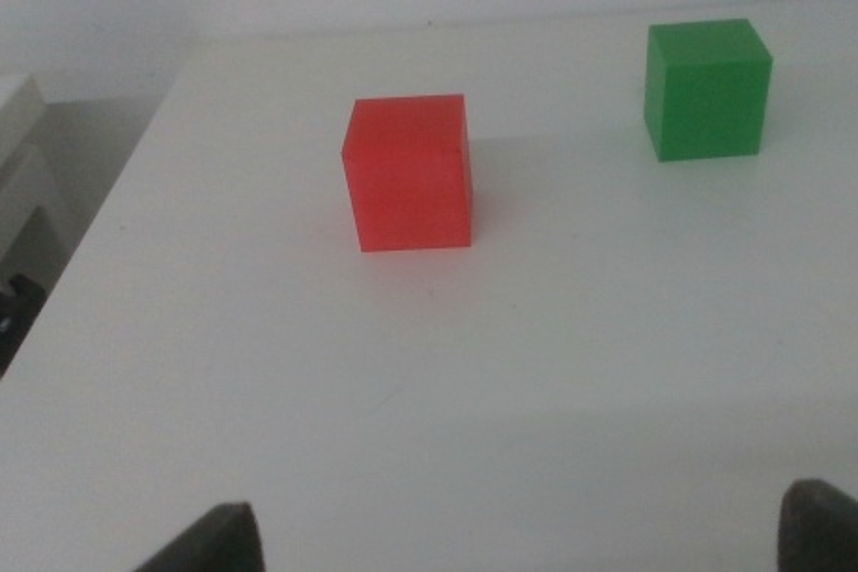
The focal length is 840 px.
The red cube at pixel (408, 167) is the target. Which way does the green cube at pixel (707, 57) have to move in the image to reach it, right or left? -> left
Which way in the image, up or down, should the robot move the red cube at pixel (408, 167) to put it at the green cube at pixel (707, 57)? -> up
